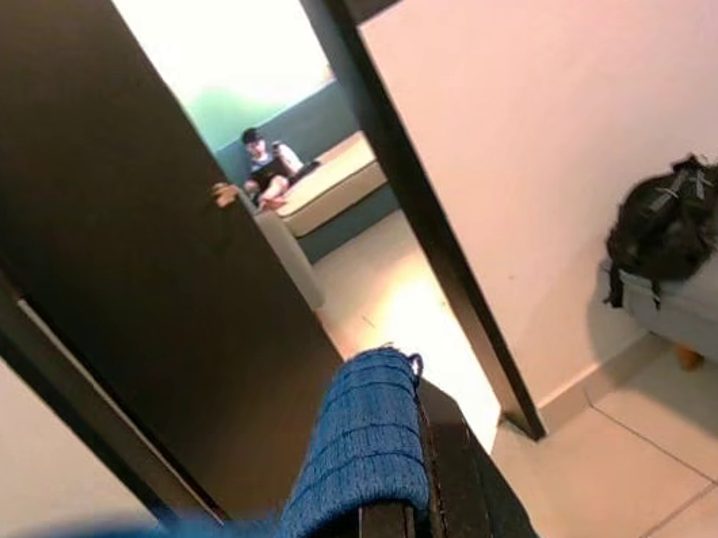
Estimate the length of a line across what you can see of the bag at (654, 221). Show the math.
Actual span ≈ 18.7 cm
Endpoints: (626, 199), (703, 261)
Span in pixels = √((703 - 626)² + (261 - 199)²) = 99 px
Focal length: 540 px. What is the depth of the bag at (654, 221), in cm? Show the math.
Distance from the camera = focal length × actual span / span in pixels = 540 × 18.7 / 99 = 102.0 cm
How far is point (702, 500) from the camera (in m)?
0.947
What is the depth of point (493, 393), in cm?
144.6
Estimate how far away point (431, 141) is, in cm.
100.3
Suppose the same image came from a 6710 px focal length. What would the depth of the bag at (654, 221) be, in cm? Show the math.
Distance from the camera = focal length × actual span / span in pixels = 6710 × 18.7 / 99 = 1267.4 cm
